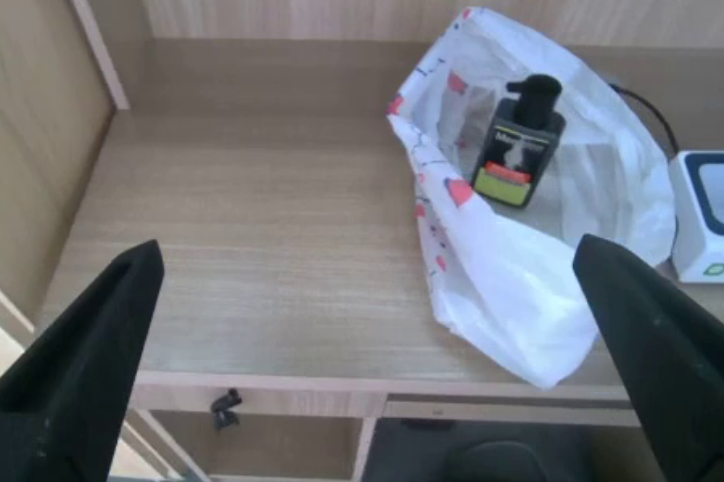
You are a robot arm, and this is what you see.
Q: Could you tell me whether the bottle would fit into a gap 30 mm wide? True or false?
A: false
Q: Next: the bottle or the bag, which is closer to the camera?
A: the bag
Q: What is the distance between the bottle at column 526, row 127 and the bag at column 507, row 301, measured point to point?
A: about 162 mm
